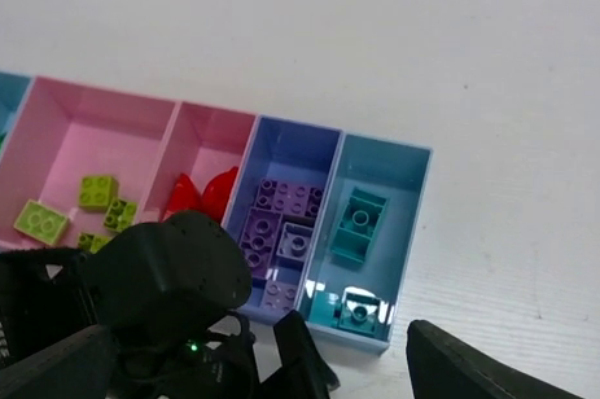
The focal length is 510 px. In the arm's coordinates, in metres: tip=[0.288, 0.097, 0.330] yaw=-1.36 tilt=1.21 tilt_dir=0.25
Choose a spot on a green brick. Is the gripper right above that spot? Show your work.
Green brick: pixel (38, 222)
Going straight down, the gripper lands at: (302, 390)
Error right in the picture ≈ -0.258 m
Error up in the picture ≈ 0.173 m
Picture right, in the arm's axes = (cos(yaw), sin(yaw)) = (cos(-1.36), sin(-1.36)) = (0.209, -0.978)
Picture up, in the arm's axes = (-sin(yaw), cos(yaw)) = (0.978, 0.209)
Move = error right × picture right + error up × picture up = -0.258 × (0.209, -0.978) + 0.173 × (0.978, 0.209) = (0.115, 0.288) m
Target = tip + move = (0.288, 0.097) + (0.115, 0.288) = (0.403, 0.385) m
Length of the move = √(0.115² + 0.288²) = 0.310 m
Lined up (within 0.02 m)? 0.310 ≥ 0.02, so no
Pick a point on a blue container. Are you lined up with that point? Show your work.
Blue container: pixel (349, 293)
Going straight down, the gripper lands at: (302, 390)
Error right in the picture ≈ 0.034 m
Error up in the picture ≈ 0.090 m
Picture right, in the arm's axes = (cos(yaw), sin(yaw)) = (cos(-1.36), sin(-1.36)) = (0.209, -0.978)
Picture up, in the arm's axes = (-sin(yaw), cos(yaw)) = (0.978, 0.209)
Move = error right × picture right + error up × picture up = 0.034 × (0.209, -0.978) + 0.090 × (0.978, 0.209) = (0.095, -0.014) m
Target = tip + move = (0.288, 0.097) + (0.095, -0.014) = (0.383, 0.083) m
Length of the move = √(0.095² + (-0.014)²) = 0.096 m
Lined up (within 0.02 m)? 0.096 ≥ 0.02, so no
